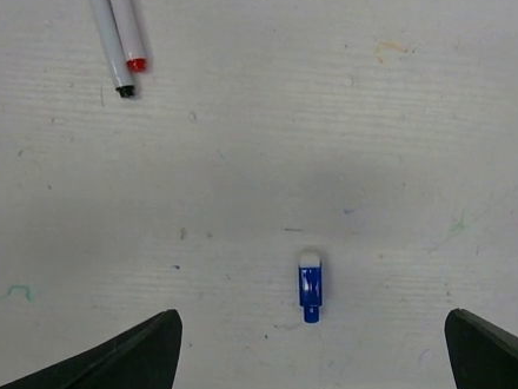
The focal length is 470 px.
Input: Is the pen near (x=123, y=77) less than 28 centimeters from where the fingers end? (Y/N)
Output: Y
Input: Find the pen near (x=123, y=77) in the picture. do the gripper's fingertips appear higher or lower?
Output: lower
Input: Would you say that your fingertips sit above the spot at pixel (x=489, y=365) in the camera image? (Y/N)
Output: Y
